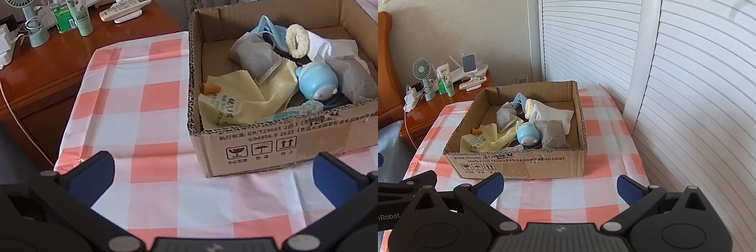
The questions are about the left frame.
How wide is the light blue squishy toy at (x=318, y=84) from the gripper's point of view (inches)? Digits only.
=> 1.8
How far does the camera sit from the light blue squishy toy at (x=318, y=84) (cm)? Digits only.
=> 32.9
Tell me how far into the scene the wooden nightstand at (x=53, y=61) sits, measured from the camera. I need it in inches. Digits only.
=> 25.1
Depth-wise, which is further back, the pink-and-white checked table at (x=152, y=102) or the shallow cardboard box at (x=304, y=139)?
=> pink-and-white checked table
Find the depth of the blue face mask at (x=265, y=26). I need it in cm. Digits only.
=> 44.9
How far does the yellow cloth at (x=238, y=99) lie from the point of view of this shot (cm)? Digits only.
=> 36.9
